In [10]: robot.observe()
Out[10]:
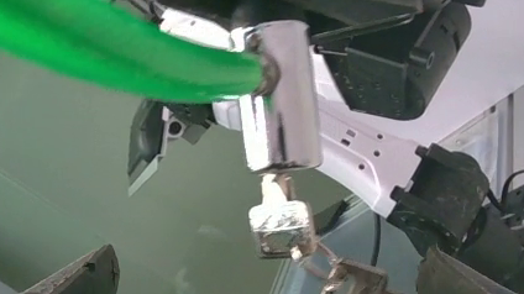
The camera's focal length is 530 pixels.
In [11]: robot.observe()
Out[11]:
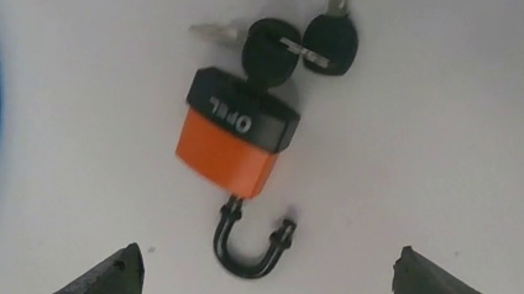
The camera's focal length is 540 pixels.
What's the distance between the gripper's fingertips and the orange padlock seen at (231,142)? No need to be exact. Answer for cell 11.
8 cm

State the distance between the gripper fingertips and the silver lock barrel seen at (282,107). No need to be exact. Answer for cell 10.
4 cm

